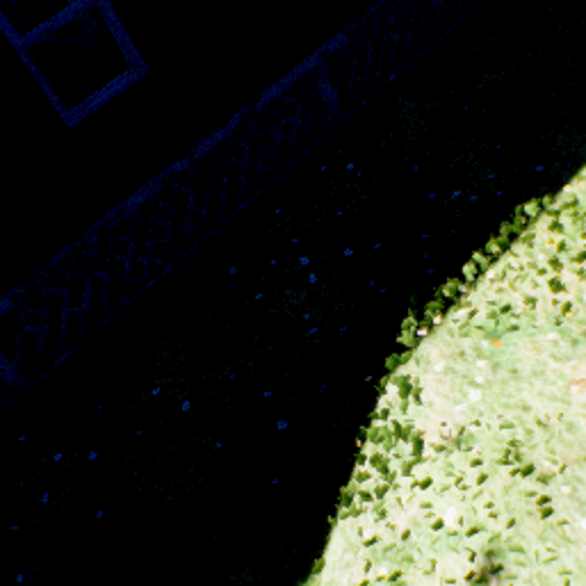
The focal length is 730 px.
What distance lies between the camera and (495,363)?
200 inches

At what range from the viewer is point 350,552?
4.73 metres

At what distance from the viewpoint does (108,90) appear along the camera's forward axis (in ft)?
25.7

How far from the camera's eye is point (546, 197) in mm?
5787

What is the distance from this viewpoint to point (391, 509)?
4.60m

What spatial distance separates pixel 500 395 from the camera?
4.85 meters

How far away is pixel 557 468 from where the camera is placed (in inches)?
167

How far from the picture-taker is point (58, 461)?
6.94 meters
